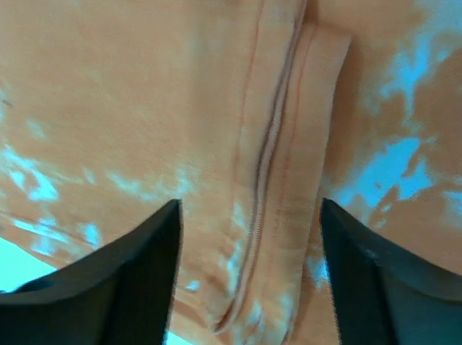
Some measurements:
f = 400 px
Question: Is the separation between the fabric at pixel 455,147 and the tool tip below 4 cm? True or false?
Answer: False

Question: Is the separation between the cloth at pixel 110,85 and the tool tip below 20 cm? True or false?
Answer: True

